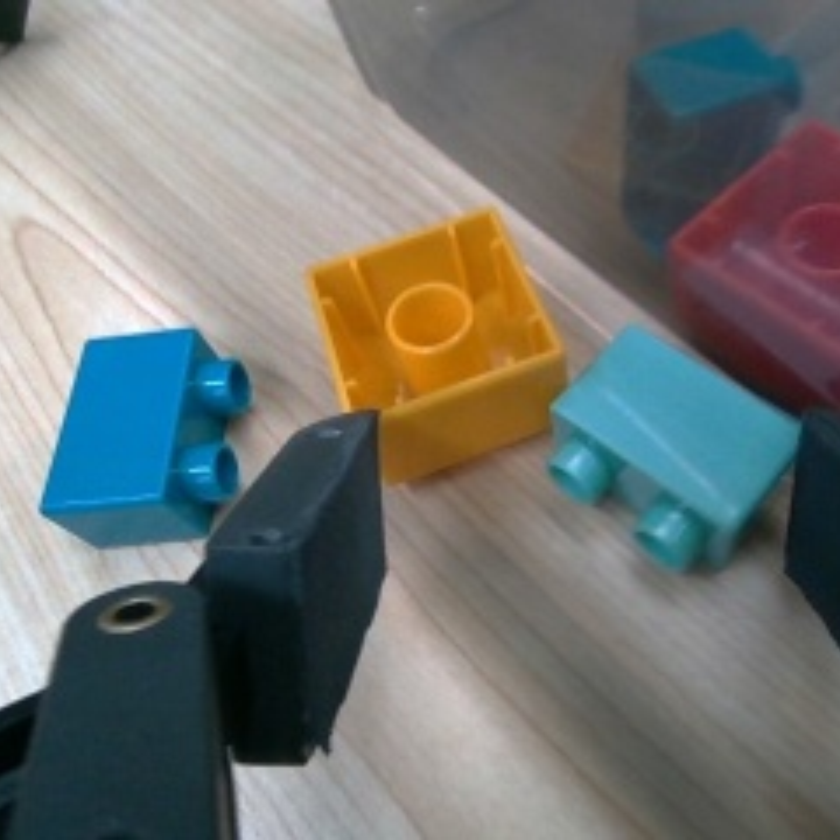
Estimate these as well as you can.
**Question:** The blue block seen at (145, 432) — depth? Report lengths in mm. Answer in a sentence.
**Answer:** The blue block seen at (145, 432) sits 115 millimeters from the camera.

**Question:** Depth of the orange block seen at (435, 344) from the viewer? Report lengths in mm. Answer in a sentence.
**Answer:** Along the camera's viewing axis, the orange block seen at (435, 344) is 119 millimeters out.

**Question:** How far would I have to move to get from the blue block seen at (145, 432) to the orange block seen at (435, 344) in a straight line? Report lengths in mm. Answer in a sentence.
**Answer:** The direct distance between the blue block seen at (145, 432) and the orange block seen at (435, 344) works out to 46 millimeters.

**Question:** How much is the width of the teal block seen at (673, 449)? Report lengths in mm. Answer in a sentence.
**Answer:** The teal block seen at (673, 449) is approximately 31 millimeters in width.

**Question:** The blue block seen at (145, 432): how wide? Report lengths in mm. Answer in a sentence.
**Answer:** The blue block seen at (145, 432) is approximately 26 millimeters in width.

